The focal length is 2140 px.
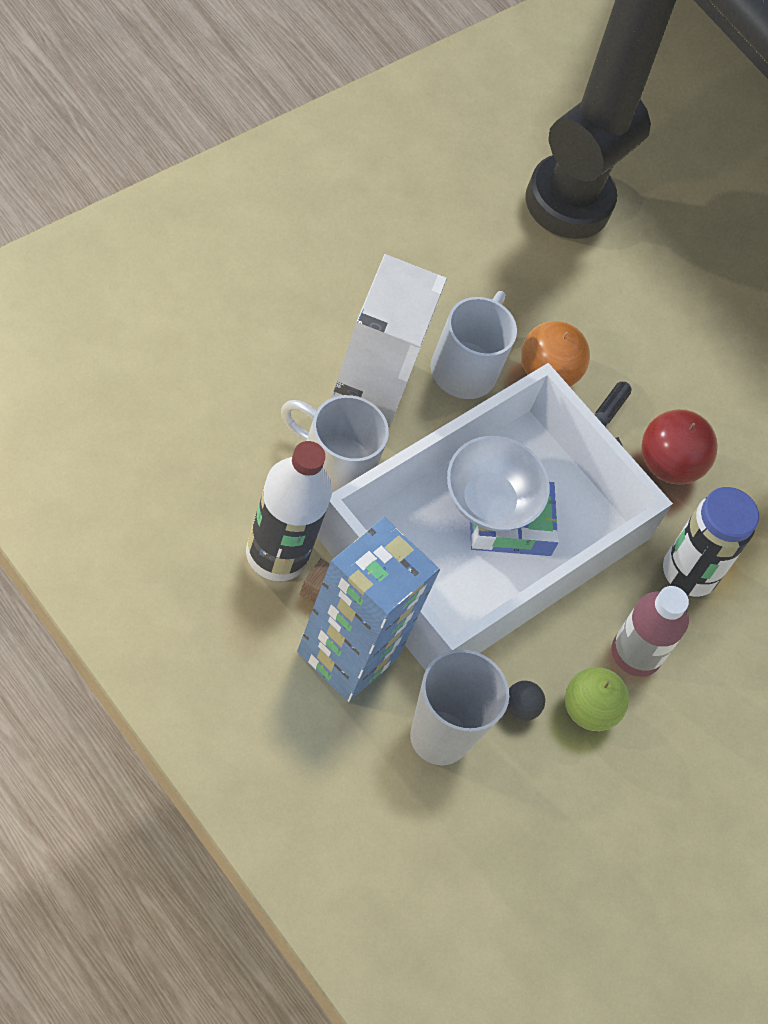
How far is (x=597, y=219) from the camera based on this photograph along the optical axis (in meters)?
2.404

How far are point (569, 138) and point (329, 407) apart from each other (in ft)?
1.363

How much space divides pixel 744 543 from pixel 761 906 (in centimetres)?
35.6

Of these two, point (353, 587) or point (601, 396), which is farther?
point (601, 396)

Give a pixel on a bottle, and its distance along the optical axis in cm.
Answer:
(290, 514), 202.2 cm

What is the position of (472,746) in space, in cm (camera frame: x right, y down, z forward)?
(8.5, 22.4, 204.8)

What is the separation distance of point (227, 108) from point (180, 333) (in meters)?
1.331

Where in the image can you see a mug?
(473, 346)

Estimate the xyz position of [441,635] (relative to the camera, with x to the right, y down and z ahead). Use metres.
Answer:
(0.055, 0.119, 2.060)

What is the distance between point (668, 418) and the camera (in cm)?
224.7

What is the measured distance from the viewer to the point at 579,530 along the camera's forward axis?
223.4cm

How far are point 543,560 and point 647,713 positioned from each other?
0.192 meters

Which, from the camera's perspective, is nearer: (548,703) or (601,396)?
(548,703)

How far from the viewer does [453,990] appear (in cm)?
196.8

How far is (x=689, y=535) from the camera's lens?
215.5cm

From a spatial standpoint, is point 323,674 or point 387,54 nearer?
point 323,674

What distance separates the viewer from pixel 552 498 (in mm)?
2211

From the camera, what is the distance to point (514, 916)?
2.015 meters

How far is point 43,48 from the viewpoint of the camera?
348.8 centimetres
